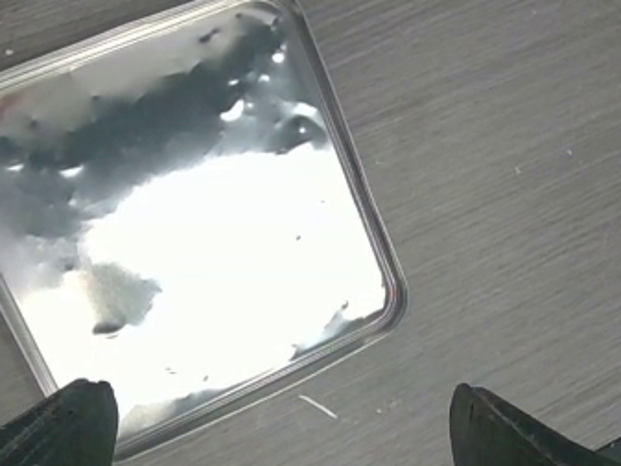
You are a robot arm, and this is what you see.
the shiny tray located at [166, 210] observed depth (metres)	0.35
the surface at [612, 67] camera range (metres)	0.42
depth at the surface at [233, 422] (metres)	0.36
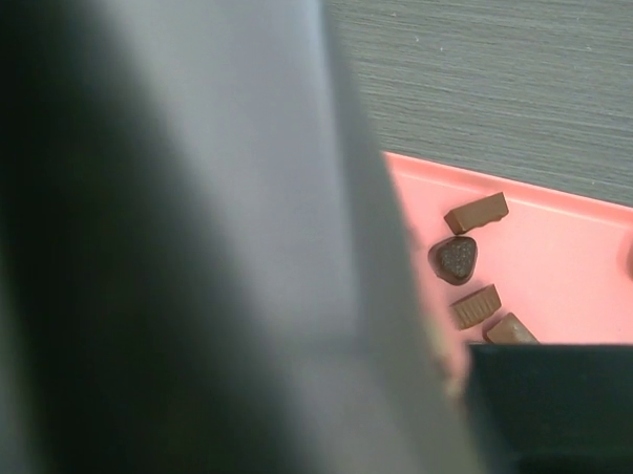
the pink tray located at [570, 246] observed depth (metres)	0.26
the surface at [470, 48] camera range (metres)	0.32
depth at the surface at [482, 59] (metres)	0.31
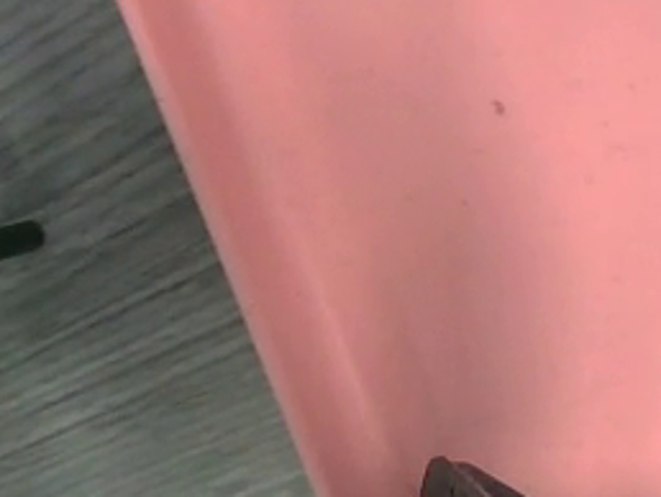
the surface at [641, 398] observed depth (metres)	0.15
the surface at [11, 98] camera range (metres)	0.16
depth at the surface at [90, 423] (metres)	0.17
